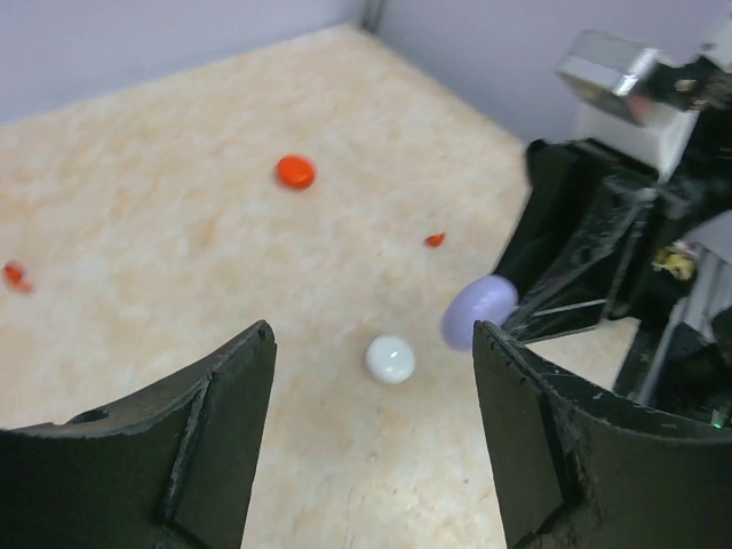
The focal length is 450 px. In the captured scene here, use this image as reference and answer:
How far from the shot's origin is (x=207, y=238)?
481 millimetres

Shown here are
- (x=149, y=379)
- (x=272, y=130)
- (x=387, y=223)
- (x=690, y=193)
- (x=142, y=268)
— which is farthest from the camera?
(x=272, y=130)

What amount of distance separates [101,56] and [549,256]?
576 millimetres

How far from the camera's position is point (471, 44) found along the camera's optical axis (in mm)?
792

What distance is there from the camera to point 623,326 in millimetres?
578

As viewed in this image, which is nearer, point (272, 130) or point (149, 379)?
point (149, 379)

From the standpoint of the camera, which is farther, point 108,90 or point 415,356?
point 108,90

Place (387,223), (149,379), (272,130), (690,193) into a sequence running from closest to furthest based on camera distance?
(690,193)
(149,379)
(387,223)
(272,130)

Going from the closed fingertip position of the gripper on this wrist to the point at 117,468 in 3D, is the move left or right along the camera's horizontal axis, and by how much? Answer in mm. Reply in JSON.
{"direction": "left", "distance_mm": 34}

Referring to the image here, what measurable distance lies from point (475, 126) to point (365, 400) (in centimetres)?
53.5

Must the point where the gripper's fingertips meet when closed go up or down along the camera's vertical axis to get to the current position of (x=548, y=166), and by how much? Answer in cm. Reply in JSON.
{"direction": "up", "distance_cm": 8.1}

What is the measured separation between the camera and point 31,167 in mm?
471

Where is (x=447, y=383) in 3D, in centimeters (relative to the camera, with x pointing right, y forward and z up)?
(7.8, 46.0, -11.2)

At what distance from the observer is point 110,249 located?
440 mm

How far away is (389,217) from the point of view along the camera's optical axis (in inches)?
22.63

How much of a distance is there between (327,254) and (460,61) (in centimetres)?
52.8

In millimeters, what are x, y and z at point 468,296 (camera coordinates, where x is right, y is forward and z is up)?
(53, 246, -12)

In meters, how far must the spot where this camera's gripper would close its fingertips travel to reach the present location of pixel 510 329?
0.136

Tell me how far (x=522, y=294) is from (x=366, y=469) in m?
0.211

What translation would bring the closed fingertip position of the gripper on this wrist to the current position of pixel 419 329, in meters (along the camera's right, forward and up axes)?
(0.051, 0.339, -0.041)

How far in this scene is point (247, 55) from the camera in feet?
2.285

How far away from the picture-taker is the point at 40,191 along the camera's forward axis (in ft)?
1.500

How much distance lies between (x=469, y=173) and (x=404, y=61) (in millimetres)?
298

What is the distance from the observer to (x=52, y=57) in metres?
0.503

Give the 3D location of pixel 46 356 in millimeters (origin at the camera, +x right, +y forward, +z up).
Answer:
(-272, 369, -68)

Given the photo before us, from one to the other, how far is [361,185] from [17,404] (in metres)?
0.425

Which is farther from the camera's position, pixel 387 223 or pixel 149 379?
pixel 387 223
